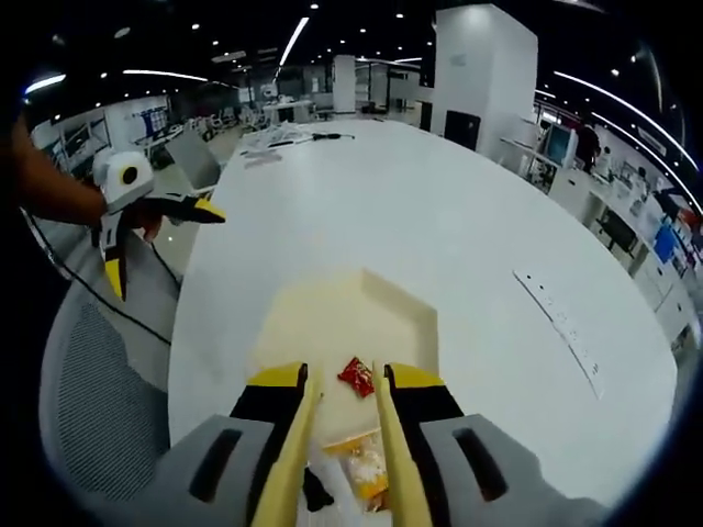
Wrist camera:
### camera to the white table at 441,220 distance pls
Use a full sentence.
The range from the camera to the white table at 441,220 is 47.1 cm.

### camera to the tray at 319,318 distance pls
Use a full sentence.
The range from the camera to the tray at 319,318 is 28.9 cm.

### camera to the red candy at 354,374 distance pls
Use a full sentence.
The range from the camera to the red candy at 354,374 is 22.7 cm.

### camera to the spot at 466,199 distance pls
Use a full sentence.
The range from the camera to the spot at 466,199 is 55.3 cm.

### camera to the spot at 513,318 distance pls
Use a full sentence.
The range from the camera to the spot at 513,318 is 28.0 cm.

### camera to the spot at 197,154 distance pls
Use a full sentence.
The range from the camera to the spot at 197,154 is 118.9 cm.

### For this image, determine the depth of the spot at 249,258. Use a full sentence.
The distance from the camera to the spot at 249,258 is 38.1 cm.

